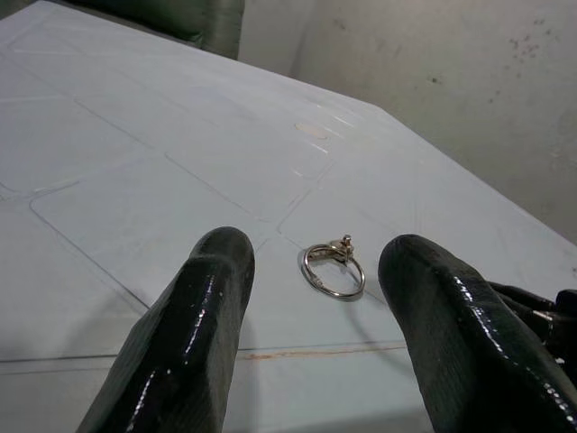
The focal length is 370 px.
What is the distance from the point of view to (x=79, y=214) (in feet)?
0.633

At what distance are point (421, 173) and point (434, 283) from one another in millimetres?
505

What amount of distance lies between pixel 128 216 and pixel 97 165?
0.195ft

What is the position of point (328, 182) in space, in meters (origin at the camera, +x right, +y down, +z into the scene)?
(0.035, -0.033, 0.373)

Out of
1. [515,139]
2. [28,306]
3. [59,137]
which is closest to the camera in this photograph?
[28,306]

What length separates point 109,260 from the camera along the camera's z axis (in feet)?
0.570

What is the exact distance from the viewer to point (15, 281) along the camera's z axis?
0.476ft

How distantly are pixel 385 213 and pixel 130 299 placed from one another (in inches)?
10.13

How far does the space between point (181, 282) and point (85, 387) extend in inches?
3.30

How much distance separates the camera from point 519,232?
0.470m

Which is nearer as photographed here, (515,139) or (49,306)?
(49,306)

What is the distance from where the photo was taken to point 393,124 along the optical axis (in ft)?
2.730

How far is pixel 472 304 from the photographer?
0.067m

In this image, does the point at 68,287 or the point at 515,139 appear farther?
the point at 515,139

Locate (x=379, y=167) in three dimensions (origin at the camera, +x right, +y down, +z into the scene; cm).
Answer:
(11.4, -6.4, 48.9)

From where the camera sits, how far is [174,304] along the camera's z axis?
0.065m

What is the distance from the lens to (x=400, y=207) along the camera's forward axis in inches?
15.17

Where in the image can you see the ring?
(333, 267)
